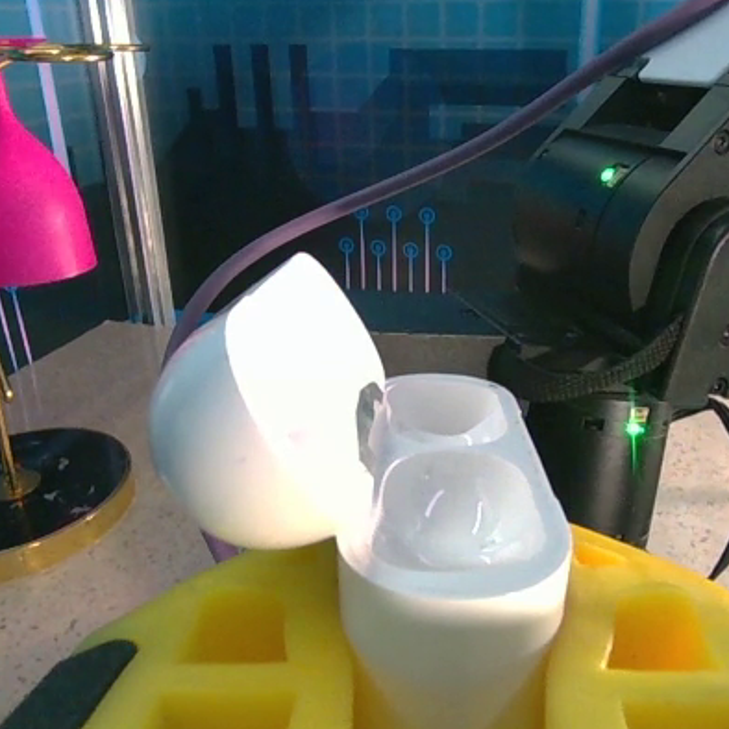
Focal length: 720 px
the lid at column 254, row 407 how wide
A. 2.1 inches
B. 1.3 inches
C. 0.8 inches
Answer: C
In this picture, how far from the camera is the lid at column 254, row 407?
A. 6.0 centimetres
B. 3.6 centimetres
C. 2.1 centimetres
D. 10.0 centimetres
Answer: A
